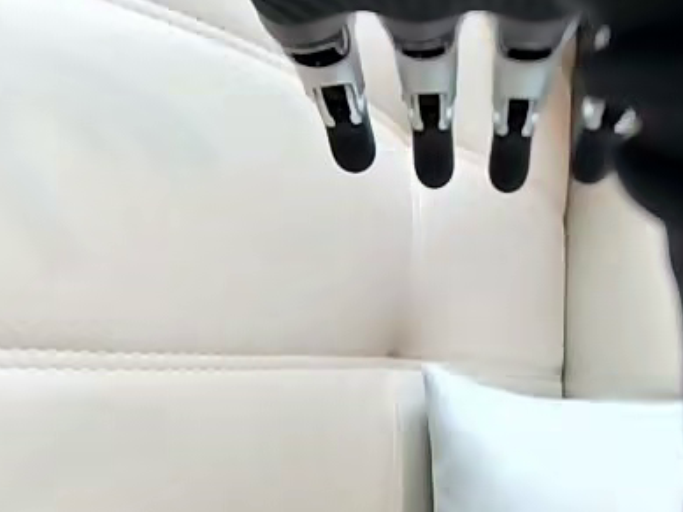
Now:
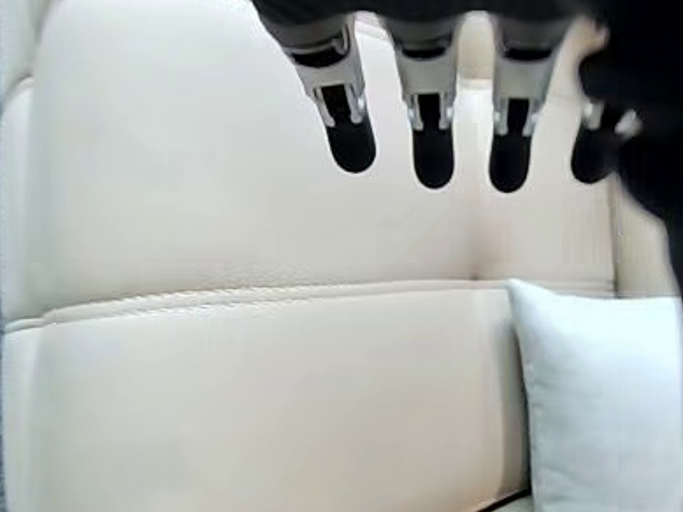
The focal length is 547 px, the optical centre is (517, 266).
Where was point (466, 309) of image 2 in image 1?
[366, 393]
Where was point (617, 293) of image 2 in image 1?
[562, 384]
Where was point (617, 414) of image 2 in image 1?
out of view
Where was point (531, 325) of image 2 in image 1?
[444, 423]
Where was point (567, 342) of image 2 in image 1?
[487, 442]
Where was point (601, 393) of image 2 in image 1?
[517, 509]
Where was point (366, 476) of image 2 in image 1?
out of view
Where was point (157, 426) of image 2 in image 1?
out of view
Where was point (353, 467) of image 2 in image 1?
out of view
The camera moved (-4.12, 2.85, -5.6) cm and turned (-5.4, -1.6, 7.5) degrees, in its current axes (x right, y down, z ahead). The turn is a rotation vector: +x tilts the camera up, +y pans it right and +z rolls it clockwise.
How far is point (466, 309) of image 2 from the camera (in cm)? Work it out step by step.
Same point in image 1: (366, 393)
Lens distortion: small
Corrected for the turn = (366, 393) rotated by (5.4, 1.6, -7.5) degrees = (399, 356)
Shift in x = 399 - 466 = -67 px
Pixels from centre = 399 - 517 = -118 px
Depth = (focal length × move right - pixels from centre × move ahead) / shift = (547 × (-4.12) - (-118) × (-5.6)) / (-67) = (-2253.64 - 660.8) / (-67) = -2914.44 / (-67) = 43.5 cm
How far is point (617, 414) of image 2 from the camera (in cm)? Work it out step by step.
Same point in image 1: out of view, so can't triangulate
Estimated depth ≈ 47.7 cm
